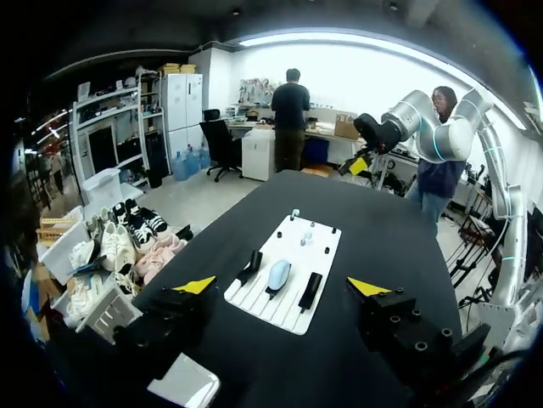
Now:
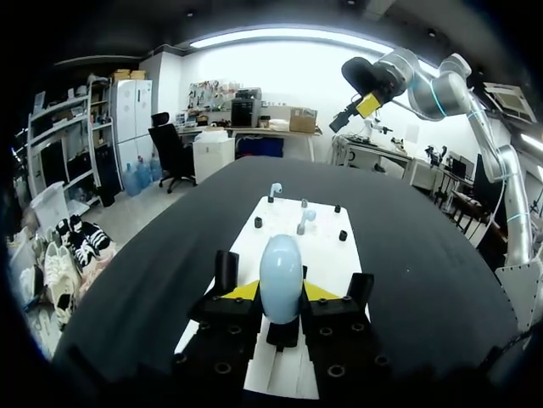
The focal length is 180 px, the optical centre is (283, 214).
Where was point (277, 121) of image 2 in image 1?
[323, 125]
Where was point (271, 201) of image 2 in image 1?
[292, 219]
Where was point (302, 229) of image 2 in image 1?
[303, 242]
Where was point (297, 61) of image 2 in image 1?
[344, 65]
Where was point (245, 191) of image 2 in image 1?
[277, 208]
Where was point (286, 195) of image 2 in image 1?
[303, 216]
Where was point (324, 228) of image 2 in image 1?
[319, 243]
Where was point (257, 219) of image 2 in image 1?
[279, 233]
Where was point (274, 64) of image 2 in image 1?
[321, 66]
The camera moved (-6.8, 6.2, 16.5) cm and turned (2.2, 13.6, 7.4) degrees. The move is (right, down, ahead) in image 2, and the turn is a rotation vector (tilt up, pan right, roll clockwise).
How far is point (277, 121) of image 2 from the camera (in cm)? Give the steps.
Match in image 1: (323, 125)
Lens distortion: too large to triangulate
Estimated depth: about 228.5 cm
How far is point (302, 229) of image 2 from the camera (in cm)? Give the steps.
Match in image 1: (303, 242)
Lens distortion: small
Without the rotation = (303, 242) rotated by (-2.2, -13.6, -7.4) degrees = (264, 249)
Shift in x = 264 - 302 = -38 px
Pixels from centre = 264 - 283 = -19 px
Depth = (focal length * move right - pixels from centre * move ahead) / shift = (180 * (-6.8) - (-19) * 16.5) / (-38) = (-1224 - (-313.5)) / (-38) = -910.5 / (-38) = 24.0 cm
